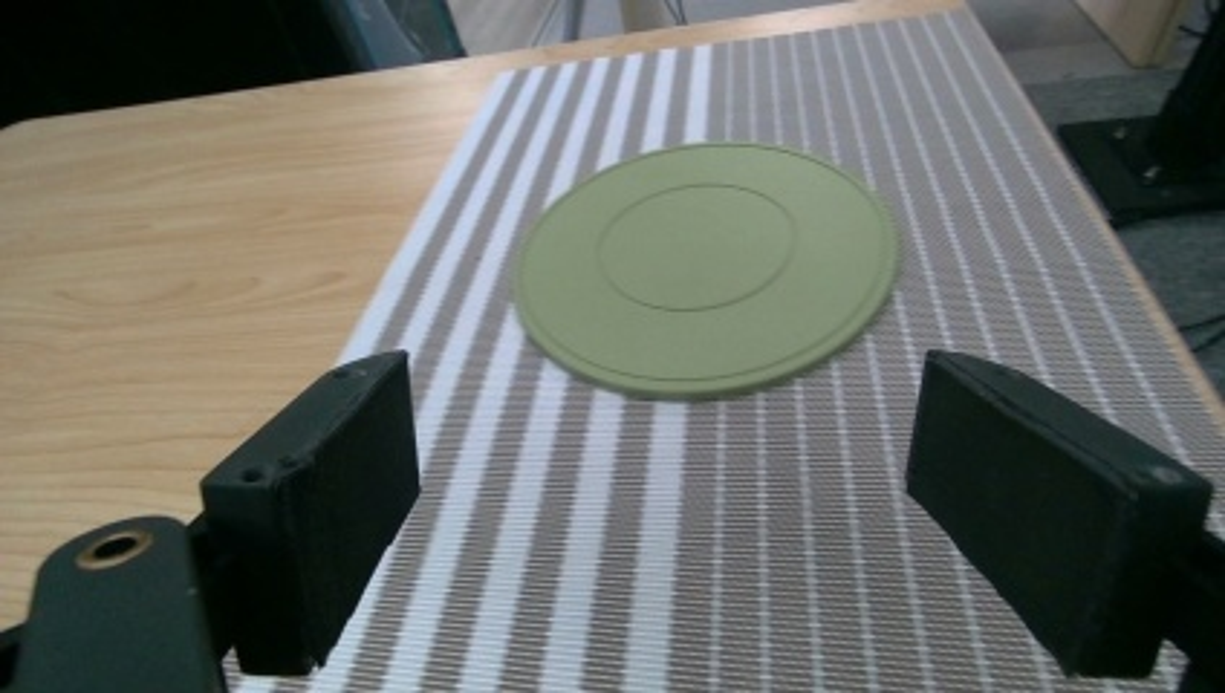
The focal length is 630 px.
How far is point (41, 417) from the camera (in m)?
0.283
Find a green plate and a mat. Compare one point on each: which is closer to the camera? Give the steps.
Green plate: at (706, 267), depth ≈ 25.8 cm
Mat: at (868, 550), depth ≈ 17.4 cm
Comparison: 17.4 < 25.8
Closer to the camera: mat
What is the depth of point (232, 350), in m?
0.288
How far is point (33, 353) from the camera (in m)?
0.319
